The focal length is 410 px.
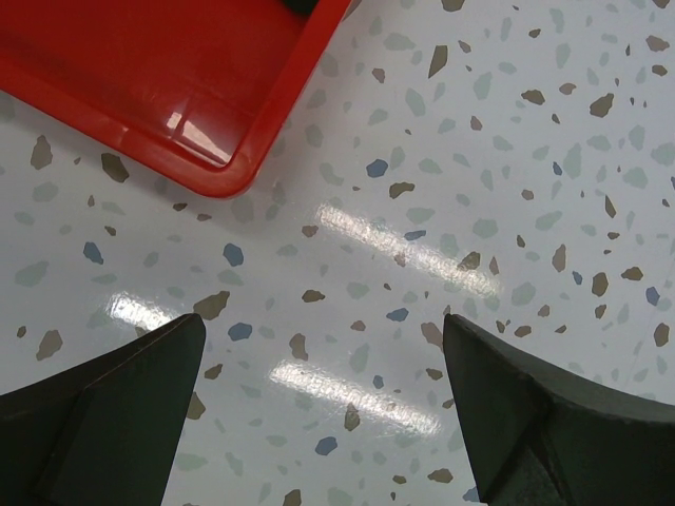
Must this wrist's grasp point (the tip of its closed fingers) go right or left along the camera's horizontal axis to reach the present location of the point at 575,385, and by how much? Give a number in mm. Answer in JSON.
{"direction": "right", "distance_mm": 56}

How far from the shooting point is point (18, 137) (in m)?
0.25

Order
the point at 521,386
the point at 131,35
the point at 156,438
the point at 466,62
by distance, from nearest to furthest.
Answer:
the point at 521,386 → the point at 156,438 → the point at 131,35 → the point at 466,62

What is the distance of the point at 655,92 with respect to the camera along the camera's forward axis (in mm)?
322

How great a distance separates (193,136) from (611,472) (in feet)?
0.88

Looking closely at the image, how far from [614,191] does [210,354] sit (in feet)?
1.06

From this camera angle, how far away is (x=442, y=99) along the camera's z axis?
29.4cm

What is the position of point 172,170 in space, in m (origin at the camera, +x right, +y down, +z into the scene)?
(-0.080, -0.040, 0.192)

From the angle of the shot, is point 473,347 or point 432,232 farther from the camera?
point 432,232

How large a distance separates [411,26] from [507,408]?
0.28 metres

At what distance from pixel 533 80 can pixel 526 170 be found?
6.8 cm

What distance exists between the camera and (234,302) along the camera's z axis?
0.27 meters

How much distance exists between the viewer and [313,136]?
27.9 centimetres

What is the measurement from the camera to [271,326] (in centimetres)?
27.6

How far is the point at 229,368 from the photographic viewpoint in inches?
10.71

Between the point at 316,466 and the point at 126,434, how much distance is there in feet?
0.71

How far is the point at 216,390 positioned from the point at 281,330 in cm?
5.7

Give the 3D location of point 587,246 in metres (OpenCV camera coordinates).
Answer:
(0.188, -0.008, 0.315)

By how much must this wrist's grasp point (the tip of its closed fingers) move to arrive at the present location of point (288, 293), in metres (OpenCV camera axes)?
(-0.029, 0.001, 0.130)

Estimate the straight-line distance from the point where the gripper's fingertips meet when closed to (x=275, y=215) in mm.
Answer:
142

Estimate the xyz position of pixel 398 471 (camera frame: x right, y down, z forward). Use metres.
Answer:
(0.039, 0.154, 0.293)

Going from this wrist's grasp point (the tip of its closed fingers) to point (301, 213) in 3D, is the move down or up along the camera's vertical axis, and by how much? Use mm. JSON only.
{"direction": "up", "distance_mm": 53}

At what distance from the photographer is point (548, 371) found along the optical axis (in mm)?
92

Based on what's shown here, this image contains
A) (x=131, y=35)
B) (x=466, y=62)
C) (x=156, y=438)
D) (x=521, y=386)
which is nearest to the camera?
(x=521, y=386)

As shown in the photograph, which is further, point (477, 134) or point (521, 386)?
point (477, 134)

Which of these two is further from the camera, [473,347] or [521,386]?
[473,347]

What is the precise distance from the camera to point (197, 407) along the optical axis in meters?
0.27
